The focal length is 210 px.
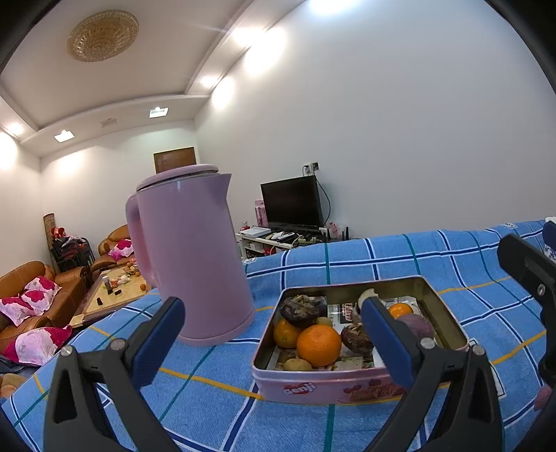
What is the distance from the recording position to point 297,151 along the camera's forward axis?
190.5 centimetres

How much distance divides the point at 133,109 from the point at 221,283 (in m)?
4.01

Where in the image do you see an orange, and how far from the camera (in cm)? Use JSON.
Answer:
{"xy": [318, 346], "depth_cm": 18.5}

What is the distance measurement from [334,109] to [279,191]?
948 millimetres

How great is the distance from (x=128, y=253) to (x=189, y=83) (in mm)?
2800

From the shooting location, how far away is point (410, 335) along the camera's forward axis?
6.9cm

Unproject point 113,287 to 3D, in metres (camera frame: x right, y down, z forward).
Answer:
(-1.318, 0.406, 1.368)

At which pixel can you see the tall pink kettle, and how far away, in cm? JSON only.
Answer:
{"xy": [194, 253], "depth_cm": 23.5}

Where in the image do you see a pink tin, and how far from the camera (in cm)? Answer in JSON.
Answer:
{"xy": [347, 387], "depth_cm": 13.2}

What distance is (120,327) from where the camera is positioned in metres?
0.25

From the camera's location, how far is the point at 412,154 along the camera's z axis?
1.08 meters

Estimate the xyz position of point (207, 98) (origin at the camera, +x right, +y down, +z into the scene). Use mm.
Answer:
(-1183, -2542, 3164)

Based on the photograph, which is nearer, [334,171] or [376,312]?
[376,312]

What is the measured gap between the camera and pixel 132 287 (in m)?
1.33

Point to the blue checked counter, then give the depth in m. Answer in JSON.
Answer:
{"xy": [347, 256], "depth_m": 0.347}

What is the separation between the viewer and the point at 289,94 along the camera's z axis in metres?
1.74

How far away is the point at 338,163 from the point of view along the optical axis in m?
1.59

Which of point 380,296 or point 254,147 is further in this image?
point 254,147

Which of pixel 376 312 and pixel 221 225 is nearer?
pixel 376 312

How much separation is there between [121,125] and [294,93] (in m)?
3.49

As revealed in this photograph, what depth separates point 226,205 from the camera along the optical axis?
0.27 metres
